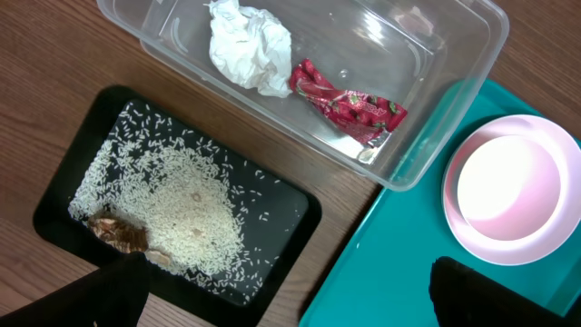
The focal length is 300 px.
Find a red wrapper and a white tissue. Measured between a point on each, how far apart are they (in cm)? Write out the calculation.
Red wrapper: at (364, 113), depth ≈ 30.9 cm
White tissue: at (251, 36), depth ≈ 30.5 cm
Gap across the image ≈ 14.3 cm
Depth gap = 30.9 − 30.5 = 0.4 cm
Straight-line distance = √(gap across the image² + depth gap²) = √(14.3² + 0.4²) = 14.3 cm
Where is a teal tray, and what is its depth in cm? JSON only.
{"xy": [372, 294], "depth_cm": 37.9}
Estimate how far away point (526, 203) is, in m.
0.38
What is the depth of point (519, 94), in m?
0.37
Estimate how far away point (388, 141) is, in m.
0.36
